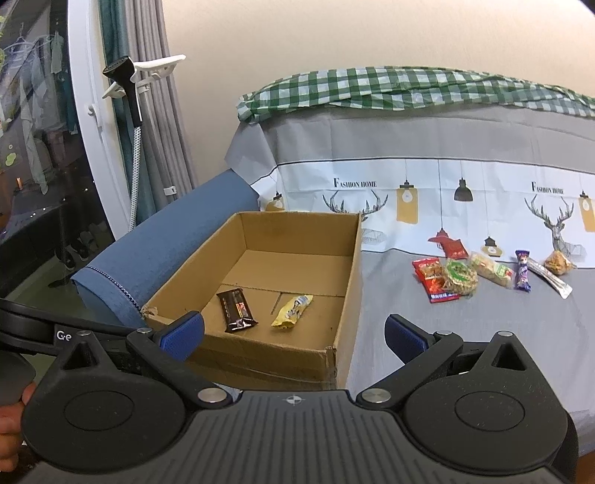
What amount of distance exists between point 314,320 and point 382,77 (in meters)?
0.693

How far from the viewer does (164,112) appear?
95.9 cm

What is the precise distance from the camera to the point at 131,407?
0.152 feet

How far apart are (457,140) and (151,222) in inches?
31.89

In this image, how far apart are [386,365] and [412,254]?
0.311 m

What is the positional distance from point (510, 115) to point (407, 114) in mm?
334

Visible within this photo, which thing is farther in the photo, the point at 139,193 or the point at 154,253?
the point at 139,193

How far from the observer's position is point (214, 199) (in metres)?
0.664

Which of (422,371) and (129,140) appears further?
(129,140)

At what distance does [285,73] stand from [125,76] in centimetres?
55.4

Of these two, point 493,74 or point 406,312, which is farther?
point 493,74

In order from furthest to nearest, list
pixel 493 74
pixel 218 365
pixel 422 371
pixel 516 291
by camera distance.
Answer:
1. pixel 493 74
2. pixel 516 291
3. pixel 218 365
4. pixel 422 371

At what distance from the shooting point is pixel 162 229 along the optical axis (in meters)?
0.526

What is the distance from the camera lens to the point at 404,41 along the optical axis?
67.3cm

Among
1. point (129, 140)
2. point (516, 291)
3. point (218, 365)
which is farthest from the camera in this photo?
point (129, 140)

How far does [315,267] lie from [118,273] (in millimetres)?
381

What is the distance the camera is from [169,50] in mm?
917

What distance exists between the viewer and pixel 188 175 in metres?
1.160

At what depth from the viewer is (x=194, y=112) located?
105.0 cm

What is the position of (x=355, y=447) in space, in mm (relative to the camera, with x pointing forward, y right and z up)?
(41, 11, -36)

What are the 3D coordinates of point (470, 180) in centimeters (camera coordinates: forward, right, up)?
(64.0, 48.3, 18.8)

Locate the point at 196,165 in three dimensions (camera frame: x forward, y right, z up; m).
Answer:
(1.180, -0.451, 0.379)

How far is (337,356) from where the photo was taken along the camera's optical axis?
0.279 m
